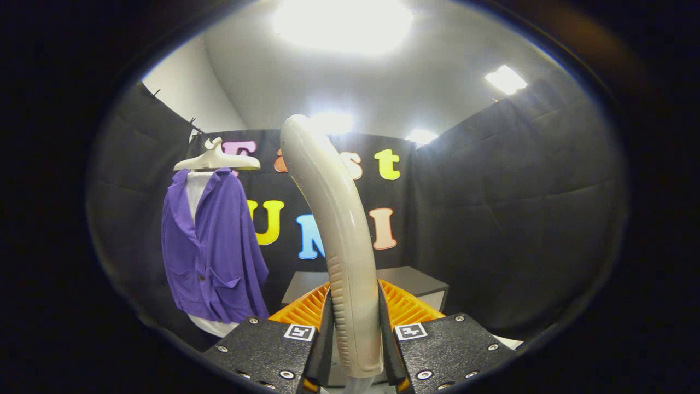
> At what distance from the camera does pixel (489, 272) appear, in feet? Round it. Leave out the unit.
2
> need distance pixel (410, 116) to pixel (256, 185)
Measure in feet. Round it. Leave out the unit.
10
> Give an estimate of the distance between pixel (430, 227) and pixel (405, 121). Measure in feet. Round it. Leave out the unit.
9
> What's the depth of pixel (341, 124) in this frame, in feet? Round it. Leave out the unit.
10
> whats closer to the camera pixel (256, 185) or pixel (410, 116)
pixel (256, 185)
